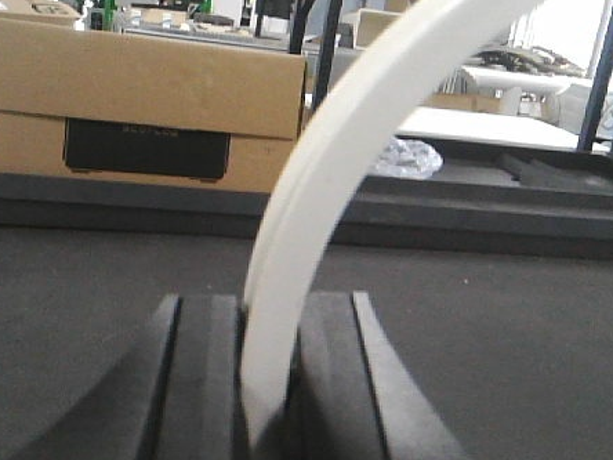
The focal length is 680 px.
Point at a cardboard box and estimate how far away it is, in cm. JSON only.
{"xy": [89, 105], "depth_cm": 96.3}
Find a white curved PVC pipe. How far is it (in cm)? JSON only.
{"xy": [471, 6], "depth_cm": 8.4}
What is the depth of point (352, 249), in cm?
106.4
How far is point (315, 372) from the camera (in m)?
0.086
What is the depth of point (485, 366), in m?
0.787
